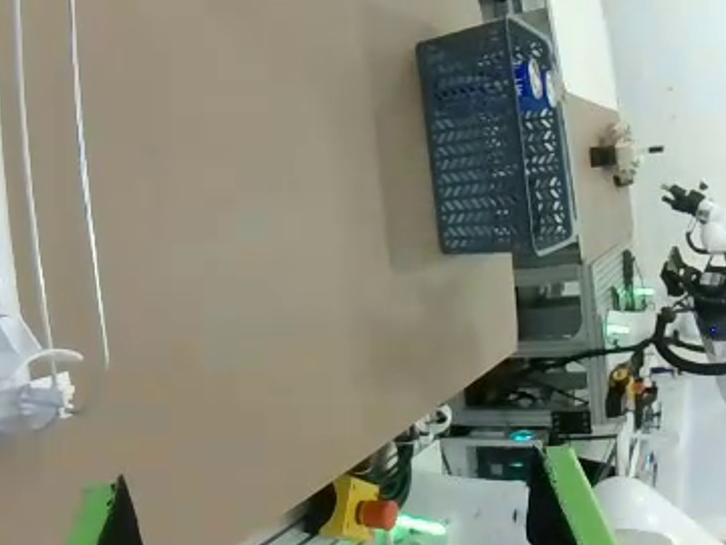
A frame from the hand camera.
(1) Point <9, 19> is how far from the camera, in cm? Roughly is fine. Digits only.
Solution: 39
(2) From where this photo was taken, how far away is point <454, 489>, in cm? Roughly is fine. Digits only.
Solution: 104
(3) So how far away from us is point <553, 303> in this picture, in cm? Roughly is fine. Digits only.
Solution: 294
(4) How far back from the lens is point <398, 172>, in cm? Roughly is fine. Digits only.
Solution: 84
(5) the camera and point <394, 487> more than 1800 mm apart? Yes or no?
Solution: No.
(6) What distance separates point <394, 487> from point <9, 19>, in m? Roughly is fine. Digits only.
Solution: 0.83
